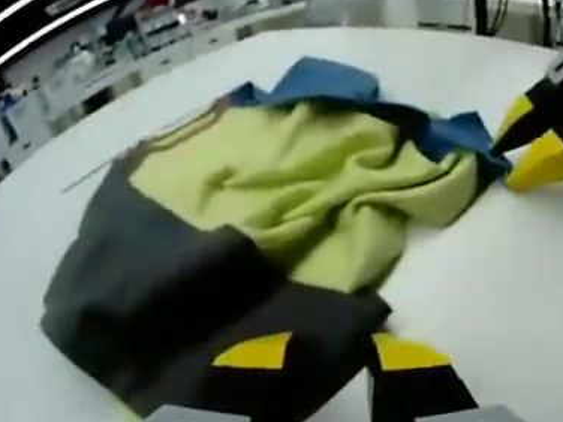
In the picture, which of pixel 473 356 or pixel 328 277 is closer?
pixel 473 356

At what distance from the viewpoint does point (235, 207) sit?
211mm

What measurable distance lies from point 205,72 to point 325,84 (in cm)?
50.4

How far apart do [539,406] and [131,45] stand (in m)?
5.87

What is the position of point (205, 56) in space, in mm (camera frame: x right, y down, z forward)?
(-257, -489, 917)

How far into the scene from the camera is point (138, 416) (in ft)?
0.37

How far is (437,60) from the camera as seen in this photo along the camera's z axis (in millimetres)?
359

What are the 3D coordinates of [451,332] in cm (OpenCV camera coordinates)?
(6.6, 5.0, 10.8)

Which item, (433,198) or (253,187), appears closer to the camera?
(433,198)

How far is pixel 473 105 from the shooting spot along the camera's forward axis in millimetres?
241

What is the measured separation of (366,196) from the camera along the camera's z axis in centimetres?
15.3

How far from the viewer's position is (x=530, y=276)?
0.362 ft

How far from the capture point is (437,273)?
13.2cm

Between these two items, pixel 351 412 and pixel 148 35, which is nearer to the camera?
pixel 351 412

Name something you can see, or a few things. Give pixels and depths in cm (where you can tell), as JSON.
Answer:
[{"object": "garment", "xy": [286, 187]}, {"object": "white table", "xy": [556, 300], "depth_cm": 9.6}]

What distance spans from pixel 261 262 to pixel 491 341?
108 mm

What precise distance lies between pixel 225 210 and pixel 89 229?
13.6 centimetres

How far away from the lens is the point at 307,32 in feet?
2.60
